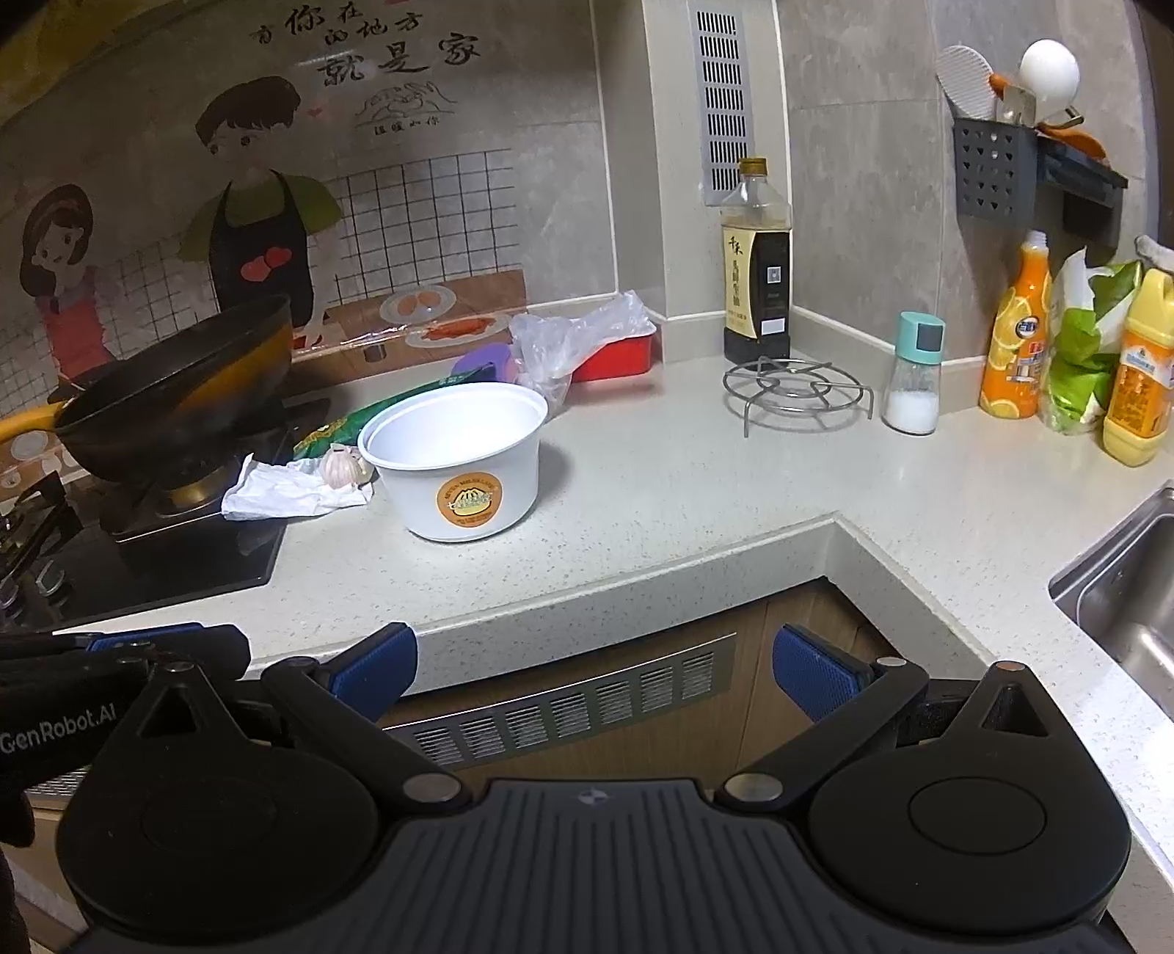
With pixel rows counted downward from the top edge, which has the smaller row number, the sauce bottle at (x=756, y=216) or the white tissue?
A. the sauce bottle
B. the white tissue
A.
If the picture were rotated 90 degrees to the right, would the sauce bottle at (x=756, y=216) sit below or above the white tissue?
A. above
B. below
B.
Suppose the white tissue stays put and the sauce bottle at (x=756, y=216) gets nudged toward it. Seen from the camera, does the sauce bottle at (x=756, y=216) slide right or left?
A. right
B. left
B.
